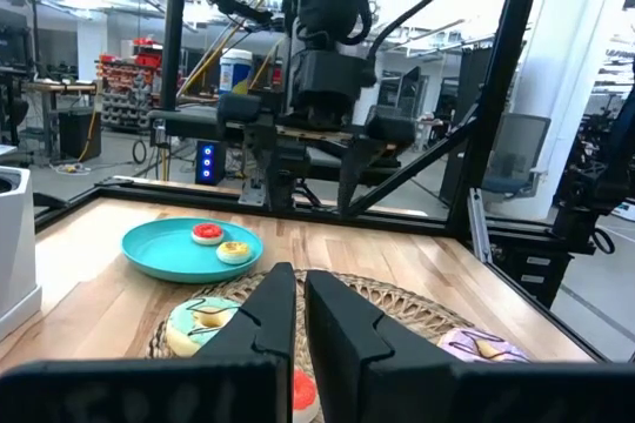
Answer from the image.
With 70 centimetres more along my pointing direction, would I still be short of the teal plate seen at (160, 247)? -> no
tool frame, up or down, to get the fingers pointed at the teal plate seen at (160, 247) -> down
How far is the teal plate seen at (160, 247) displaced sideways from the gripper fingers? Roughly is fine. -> left by 14 centimetres
